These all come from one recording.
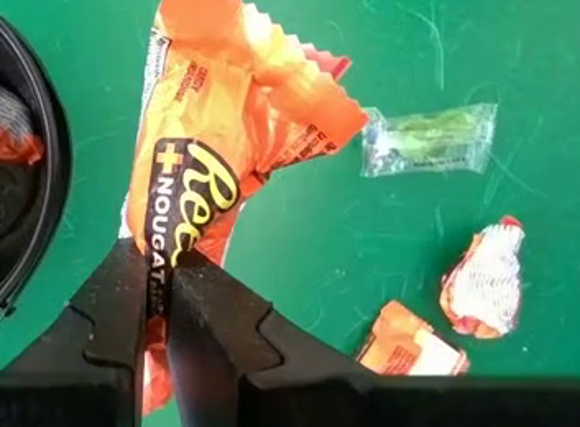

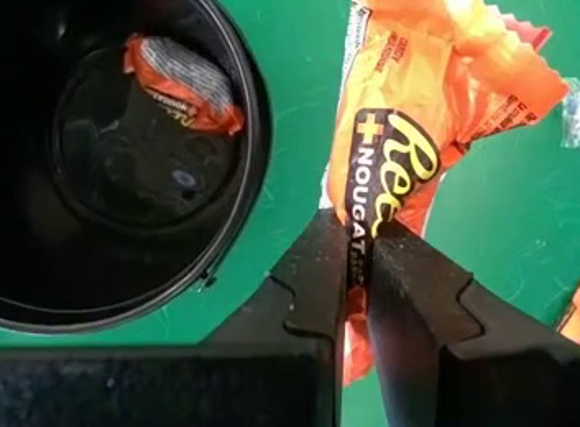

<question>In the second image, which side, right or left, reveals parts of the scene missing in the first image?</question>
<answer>Left</answer>
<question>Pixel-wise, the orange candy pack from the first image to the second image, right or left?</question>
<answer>Right</answer>
